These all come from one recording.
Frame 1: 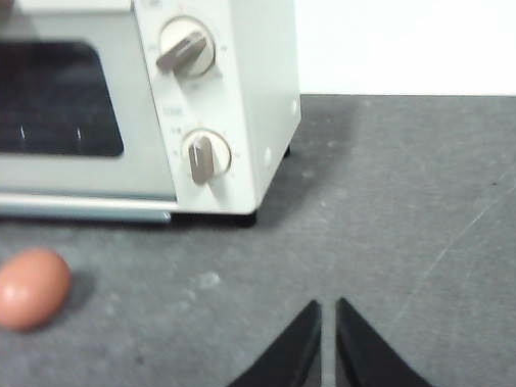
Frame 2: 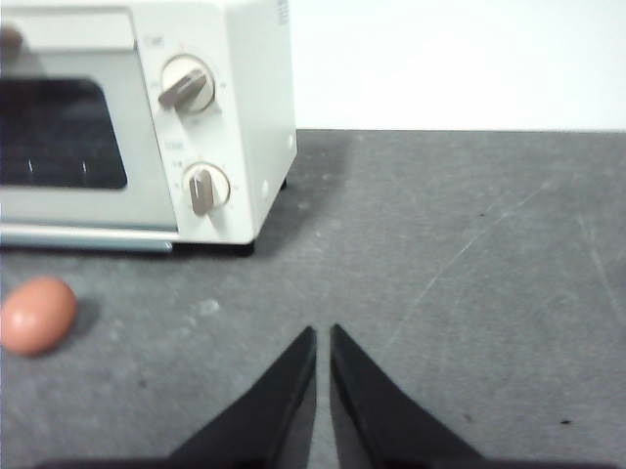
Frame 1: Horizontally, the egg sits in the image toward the left.
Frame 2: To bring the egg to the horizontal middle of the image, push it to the right.
